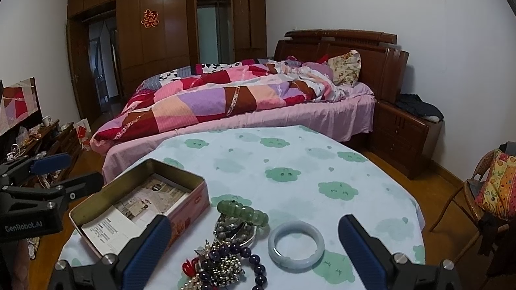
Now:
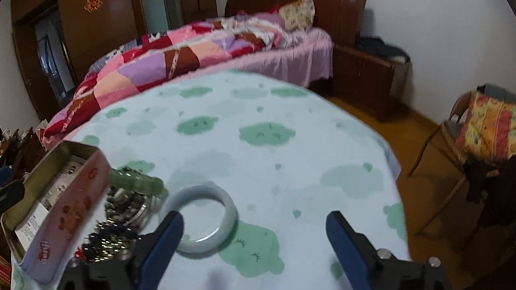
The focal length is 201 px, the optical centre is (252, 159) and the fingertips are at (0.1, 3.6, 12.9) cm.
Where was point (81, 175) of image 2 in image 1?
[189, 199]
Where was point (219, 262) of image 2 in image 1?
[313, 275]
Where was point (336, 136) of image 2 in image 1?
[385, 197]
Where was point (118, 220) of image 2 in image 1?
[232, 242]
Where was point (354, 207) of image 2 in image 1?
[395, 245]
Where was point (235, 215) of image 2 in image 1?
[323, 246]
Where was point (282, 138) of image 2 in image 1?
[350, 196]
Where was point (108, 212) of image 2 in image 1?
[220, 234]
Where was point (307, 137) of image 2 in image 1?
[366, 197]
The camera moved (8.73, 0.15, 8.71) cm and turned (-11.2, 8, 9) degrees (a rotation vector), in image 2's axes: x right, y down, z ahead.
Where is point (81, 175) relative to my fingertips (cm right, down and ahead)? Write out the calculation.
Match in image 1: (189, 199)
Lens distortion: too large to triangulate
Depth ~ 17.5 cm
Right of the camera ~ -20.7 cm
Down from the camera ~ 1.9 cm
Offset = (right, down, depth) - fingertips = (-20.7, 1.9, 17.5) - (0.1, 3.6, 12.9) = (-20.8, -1.7, 4.6) cm
Would the fingertips close on that exact spot? no
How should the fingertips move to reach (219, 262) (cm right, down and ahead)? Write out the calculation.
Match in image 1: (313, 275)
Lens distortion: too large to triangulate
Depth ~ 14.6 cm
Right of the camera ~ -2.7 cm
Down from the camera ~ 8.4 cm
Offset = (right, down, depth) - fingertips = (-2.7, 8.4, 14.6) - (0.1, 3.6, 12.9) = (-2.8, 4.8, 1.7) cm
Would the fingertips close on that exact spot? no
